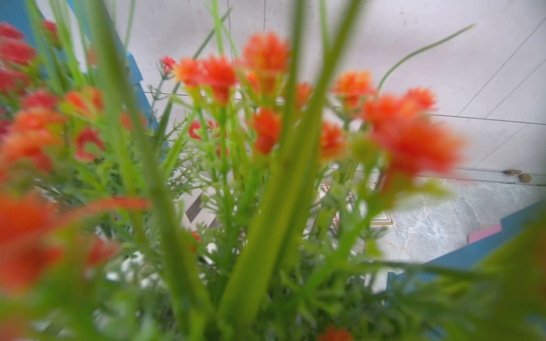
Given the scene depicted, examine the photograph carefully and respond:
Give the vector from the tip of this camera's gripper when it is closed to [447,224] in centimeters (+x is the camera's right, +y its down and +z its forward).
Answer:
(23.8, 0.5, 15.5)

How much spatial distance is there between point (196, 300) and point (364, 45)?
25.9 cm

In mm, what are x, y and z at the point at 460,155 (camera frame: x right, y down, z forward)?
(315, -35, 309)

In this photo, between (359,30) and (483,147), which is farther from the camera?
(483,147)

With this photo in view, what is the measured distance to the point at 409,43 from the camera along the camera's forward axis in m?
0.203

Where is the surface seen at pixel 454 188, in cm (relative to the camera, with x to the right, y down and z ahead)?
(28.2, 1.4, 28.4)

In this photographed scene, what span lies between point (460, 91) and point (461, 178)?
135 mm

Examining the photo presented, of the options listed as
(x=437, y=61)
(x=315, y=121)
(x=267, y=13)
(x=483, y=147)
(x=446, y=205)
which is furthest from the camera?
(x=483, y=147)

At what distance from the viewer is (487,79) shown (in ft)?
0.740

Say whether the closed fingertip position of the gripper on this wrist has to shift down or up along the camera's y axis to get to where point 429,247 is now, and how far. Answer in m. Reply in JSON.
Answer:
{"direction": "down", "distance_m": 0.028}

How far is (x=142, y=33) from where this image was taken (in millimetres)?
198

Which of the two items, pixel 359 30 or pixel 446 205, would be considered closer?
pixel 359 30

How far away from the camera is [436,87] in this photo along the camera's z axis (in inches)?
9.24

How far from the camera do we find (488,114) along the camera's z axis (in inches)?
10.15

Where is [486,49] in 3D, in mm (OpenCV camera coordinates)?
(236, -129, 204)

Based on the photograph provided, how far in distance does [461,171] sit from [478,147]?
0.040 metres

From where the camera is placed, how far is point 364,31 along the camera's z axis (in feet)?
0.649

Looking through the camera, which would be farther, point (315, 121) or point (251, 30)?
point (251, 30)

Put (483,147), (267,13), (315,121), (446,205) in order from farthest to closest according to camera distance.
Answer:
(483,147), (446,205), (267,13), (315,121)

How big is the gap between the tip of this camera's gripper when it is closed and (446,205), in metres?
0.306

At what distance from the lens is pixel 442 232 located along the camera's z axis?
0.244 metres

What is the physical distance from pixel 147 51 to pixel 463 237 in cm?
43.0

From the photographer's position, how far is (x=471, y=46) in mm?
203

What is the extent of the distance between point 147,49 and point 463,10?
1.045 ft

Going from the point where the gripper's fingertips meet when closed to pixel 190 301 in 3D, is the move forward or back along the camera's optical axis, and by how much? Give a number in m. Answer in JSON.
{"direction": "back", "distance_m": 0.050}

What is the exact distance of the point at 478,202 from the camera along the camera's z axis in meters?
0.271

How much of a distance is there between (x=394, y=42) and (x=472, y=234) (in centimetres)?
23.8
